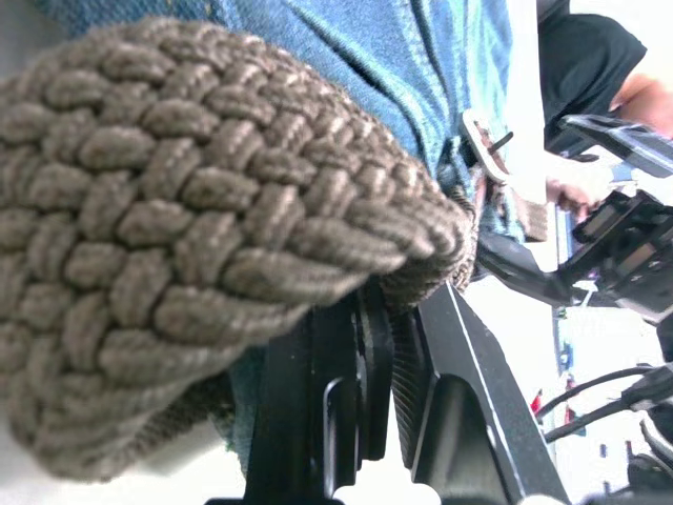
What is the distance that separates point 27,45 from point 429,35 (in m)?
0.12

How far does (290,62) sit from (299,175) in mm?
23

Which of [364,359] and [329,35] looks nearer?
[364,359]

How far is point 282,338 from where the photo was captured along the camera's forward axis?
6.5 cm

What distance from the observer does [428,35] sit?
14.2 cm

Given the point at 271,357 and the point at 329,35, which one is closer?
the point at 271,357

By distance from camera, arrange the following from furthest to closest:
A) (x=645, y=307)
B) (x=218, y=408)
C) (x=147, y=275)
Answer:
1. (x=645, y=307)
2. (x=218, y=408)
3. (x=147, y=275)

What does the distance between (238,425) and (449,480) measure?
40 millimetres

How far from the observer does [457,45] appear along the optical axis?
0.17 meters

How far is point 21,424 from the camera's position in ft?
0.18

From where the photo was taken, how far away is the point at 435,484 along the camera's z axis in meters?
0.06

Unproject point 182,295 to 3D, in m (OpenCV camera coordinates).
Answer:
(-0.018, 0.005, 0.050)

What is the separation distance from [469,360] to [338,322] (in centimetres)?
2.0

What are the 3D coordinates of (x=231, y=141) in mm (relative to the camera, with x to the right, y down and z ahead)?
(-13, -14, 53)

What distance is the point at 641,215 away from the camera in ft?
0.67

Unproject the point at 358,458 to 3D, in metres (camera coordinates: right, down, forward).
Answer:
(0.003, 0.032, 0.065)

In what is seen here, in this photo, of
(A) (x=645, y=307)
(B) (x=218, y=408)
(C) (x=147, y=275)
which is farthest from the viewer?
(A) (x=645, y=307)

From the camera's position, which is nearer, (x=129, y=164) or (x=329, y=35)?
(x=129, y=164)

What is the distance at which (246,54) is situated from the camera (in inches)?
2.38

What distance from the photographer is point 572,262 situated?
228 mm

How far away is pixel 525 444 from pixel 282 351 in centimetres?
3.6

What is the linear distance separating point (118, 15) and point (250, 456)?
2.85 inches

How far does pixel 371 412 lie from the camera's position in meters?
0.07
